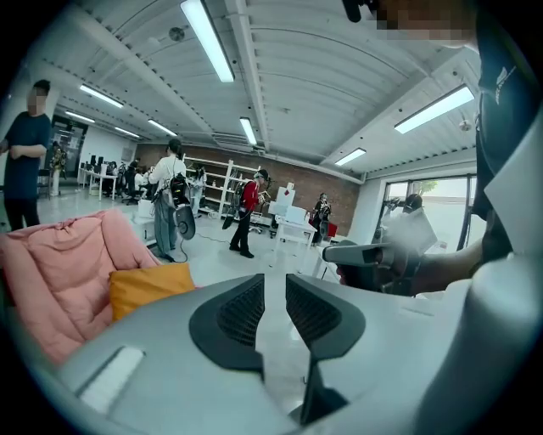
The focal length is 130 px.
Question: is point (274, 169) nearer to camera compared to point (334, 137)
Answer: no

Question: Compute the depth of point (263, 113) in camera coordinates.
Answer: approximately 7.9ft

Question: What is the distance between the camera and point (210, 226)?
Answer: approximately 11.0ft

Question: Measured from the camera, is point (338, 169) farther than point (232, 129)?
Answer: yes

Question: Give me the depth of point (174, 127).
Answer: approximately 11.6ft

